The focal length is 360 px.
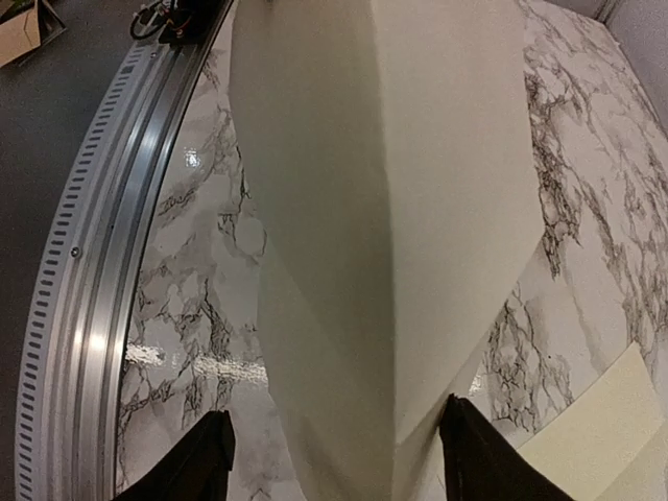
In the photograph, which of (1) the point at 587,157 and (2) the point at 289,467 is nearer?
(2) the point at 289,467

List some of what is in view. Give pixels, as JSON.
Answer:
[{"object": "letter", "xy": [386, 210]}]

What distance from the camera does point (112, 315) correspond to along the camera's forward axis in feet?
0.91

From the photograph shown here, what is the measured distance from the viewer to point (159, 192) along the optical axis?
1.053 ft

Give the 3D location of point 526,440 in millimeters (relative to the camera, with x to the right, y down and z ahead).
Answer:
(172, 164, 244)

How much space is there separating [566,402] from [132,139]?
0.51 m

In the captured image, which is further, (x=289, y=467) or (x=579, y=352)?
(x=579, y=352)

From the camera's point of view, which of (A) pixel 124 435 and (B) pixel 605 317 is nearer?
(A) pixel 124 435

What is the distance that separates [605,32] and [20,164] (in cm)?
101.0

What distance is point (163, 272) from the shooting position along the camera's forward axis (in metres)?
0.29

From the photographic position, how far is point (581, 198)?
1.078 ft

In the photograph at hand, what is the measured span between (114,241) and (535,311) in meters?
0.40

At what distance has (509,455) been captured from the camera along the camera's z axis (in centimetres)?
6.1

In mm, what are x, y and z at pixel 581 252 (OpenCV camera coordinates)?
(264, 4, 306)

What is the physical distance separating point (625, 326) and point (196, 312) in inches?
16.49

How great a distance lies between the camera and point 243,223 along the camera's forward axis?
1.014 feet

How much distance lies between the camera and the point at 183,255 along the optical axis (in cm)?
29.8

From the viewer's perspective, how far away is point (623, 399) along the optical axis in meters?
0.25
